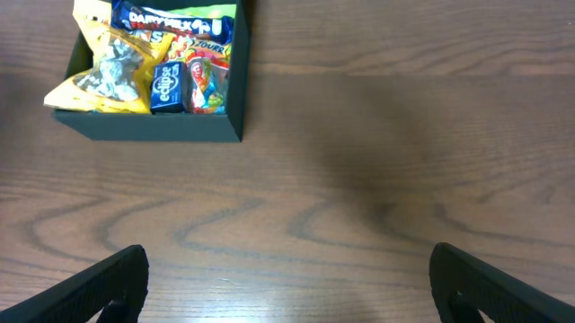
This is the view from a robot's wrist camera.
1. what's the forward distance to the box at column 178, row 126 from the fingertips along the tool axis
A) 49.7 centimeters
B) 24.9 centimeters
B
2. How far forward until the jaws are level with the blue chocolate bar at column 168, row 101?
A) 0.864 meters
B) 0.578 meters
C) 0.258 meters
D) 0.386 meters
C
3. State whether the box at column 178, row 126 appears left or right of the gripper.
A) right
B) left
B
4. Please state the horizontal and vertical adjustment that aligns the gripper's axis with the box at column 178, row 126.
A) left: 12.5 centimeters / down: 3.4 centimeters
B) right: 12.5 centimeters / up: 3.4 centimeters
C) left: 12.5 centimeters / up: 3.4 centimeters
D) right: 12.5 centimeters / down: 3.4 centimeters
A
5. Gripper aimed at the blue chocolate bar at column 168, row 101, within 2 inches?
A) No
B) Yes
A
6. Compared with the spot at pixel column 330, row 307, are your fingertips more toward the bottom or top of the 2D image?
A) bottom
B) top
B
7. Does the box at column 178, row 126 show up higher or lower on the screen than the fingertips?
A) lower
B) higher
B
